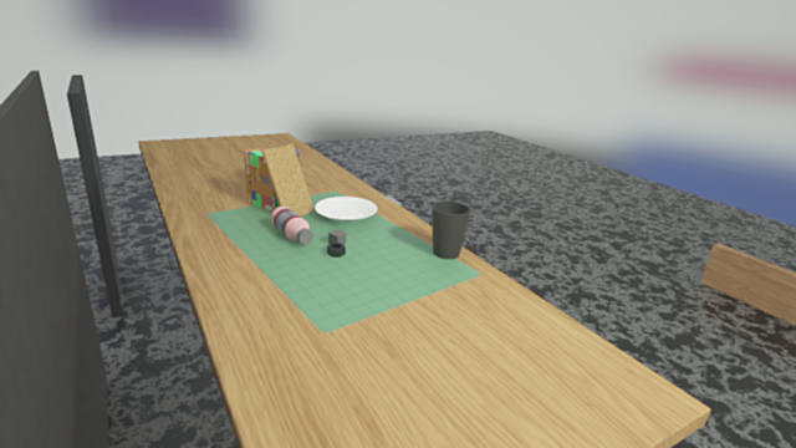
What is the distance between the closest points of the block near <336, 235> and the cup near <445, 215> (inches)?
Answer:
approximately 6.9 inches
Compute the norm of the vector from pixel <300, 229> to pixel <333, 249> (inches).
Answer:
approximately 3.3 inches
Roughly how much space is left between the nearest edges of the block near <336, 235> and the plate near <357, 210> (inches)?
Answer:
approximately 2.5 inches
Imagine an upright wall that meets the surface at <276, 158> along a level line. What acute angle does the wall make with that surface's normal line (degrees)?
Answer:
approximately 66°
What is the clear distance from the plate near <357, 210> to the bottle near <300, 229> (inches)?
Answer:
approximately 2.4 inches
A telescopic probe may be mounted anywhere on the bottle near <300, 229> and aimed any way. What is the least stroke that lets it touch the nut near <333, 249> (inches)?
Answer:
approximately 1.6 inches
